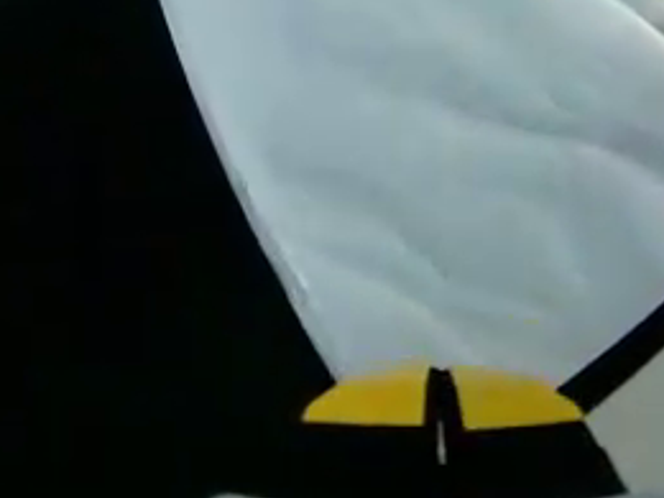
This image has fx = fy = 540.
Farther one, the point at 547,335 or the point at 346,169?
the point at 346,169
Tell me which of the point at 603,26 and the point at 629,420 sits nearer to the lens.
the point at 629,420
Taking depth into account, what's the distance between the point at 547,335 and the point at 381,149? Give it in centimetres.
roughly 8.0 centimeters
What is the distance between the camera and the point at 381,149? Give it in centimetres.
roughly 17.3 centimeters
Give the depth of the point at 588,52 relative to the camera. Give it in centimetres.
roughly 18.8 centimeters
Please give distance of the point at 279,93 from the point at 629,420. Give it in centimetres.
roughly 15.7 centimeters
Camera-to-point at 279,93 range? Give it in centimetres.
roughly 19.1 centimeters
